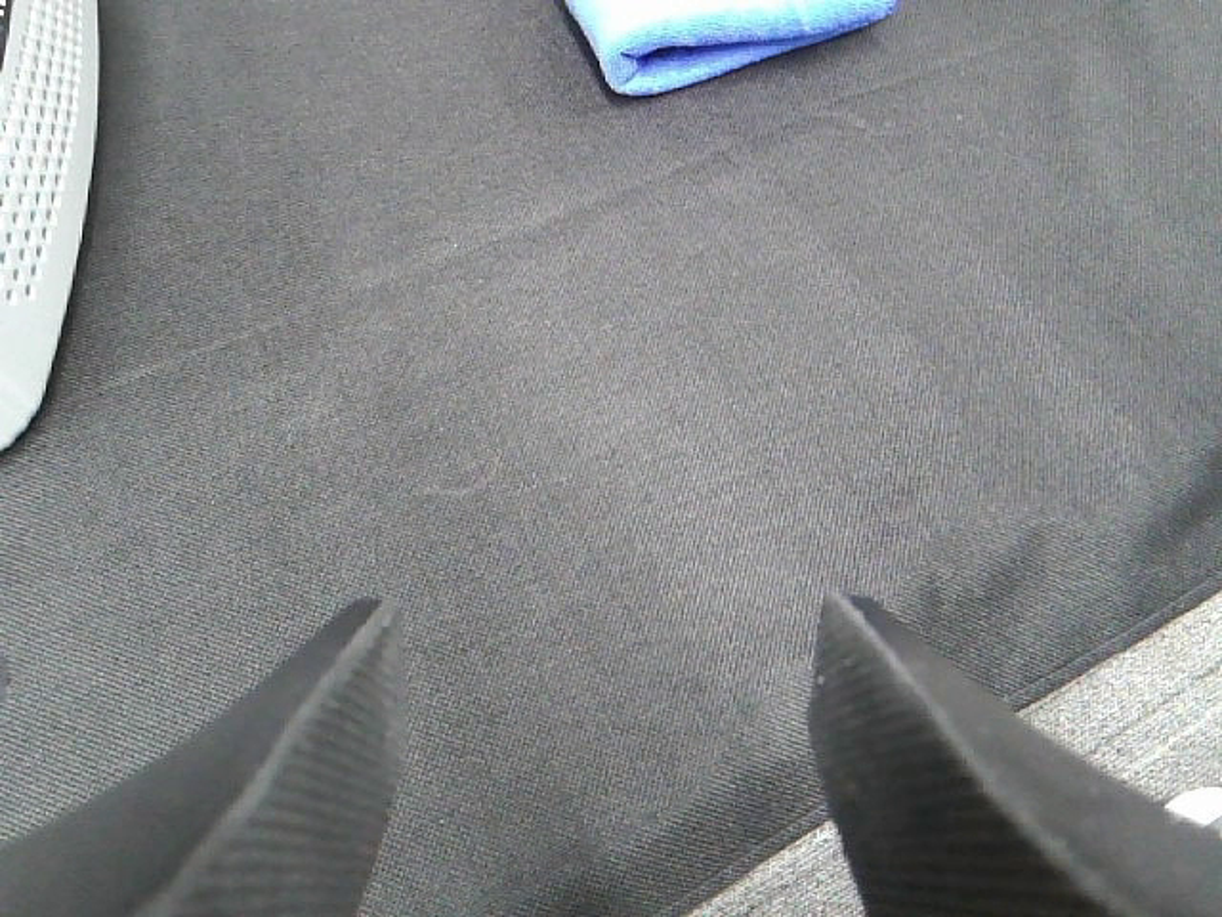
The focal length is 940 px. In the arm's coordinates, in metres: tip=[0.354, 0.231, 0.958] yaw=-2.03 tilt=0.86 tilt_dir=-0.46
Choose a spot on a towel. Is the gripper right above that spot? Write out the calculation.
Towel: pixel (655, 46)
Spot straight below the gripper: (584, 831)
Error right in the picture ≈ 0.028 m
Error up in the picture ≈ 0.347 m
Picture right, in the arm's axes = (cos(yaw), sin(yaw)) = (cos(-2.03), sin(-2.03)) = (-0.443, -0.896)
Picture up, in the arm's axes = (-sin(yaw), cos(yaw)) = (0.896, -0.443)
Move = error right × picture right + error up × picture up = 0.028 × (-0.443, -0.896) + 0.347 × (0.896, -0.443) = (0.299, -0.179) m
New position = tip + move = (0.354, 0.231) + (0.299, -0.179) = (0.653, 0.052) m
Distance to move = √(0.299² + (-0.179)²) = 0.348 m
Lined up (within 0.02 m)? 0.348 ≥ 0.02, so no
